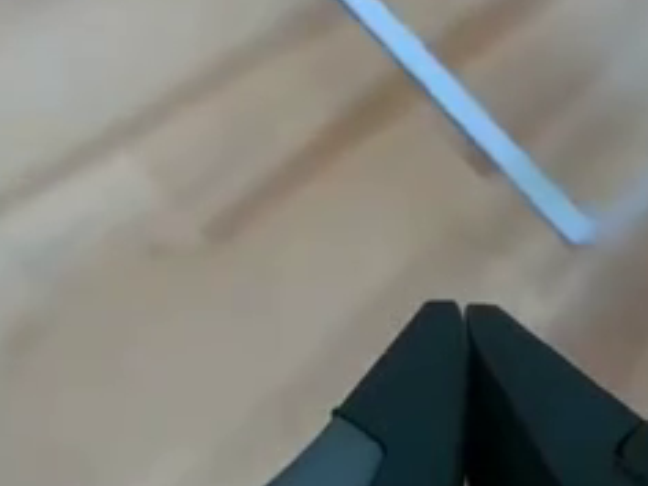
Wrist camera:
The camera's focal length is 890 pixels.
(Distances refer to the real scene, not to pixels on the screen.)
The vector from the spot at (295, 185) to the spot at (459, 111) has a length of 0.09 metres.
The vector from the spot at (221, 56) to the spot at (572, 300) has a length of 0.16 metres.
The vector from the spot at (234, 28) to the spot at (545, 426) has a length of 0.28 metres.
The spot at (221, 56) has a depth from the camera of 0.32 metres.
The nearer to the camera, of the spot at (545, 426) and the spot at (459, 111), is the spot at (545, 426).
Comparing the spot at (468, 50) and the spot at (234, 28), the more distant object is the spot at (468, 50).
